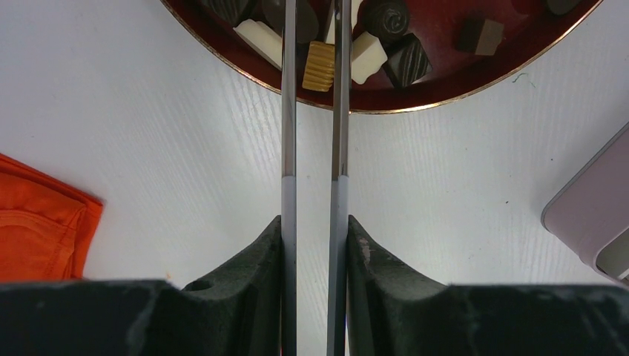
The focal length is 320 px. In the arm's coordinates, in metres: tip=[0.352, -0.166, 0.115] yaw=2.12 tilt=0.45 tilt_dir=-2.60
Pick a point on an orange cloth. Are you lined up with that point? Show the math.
Orange cloth: pixel (49, 213)
Where the gripper would land: (315, 147)
Offset right in the image ≈ -0.198 m
Offset up in the image ≈ -0.043 m
Image right, in the arm's axes = (cos(yaw), sin(yaw)) = (cos(2.12), sin(2.12)) = (-0.522, 0.853)
Image up, in the arm's axes = (-sin(yaw), cos(yaw)) = (-0.853, -0.522)
Move = offset right × image right + offset up × image up = -0.198 × (-0.522, 0.853) + (-0.043) × (-0.853, -0.522) = (0.140, -0.146) m
Target = tip + move = (0.352, -0.166) + (0.140, -0.146) = (0.492, -0.312) m
Length of the move = √(0.140² + (-0.146)²) = 0.202 m
Lined up (within 0.02 m)? 0.202 ≥ 0.02, so no
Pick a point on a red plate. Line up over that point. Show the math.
Red plate: pixel (463, 73)
Where the gripper would land: (315, 147)
Offset right in the image ≈ 0.099 m
Offset up in the image ≈ 0.054 m
Image right, in the arm's axes = (cos(yaw), sin(yaw)) = (cos(2.12), sin(2.12)) = (-0.522, 0.853)
Image up, in the arm's axes = (-sin(yaw), cos(yaw)) = (-0.853, -0.522)
Move = offset right × image right + offset up × image up = 0.099 × (-0.522, 0.853) + 0.054 × (-0.853, -0.522) = (-0.098, 0.056) m
Target = tip + move = (0.352, -0.166) + (-0.098, 0.056) = (0.254, -0.110) m
Length of the move = √((-0.098)² + 0.056²) = 0.113 m
Lined up to begin with (within 0.02 m)? 0.113 ≥ 0.02, so no
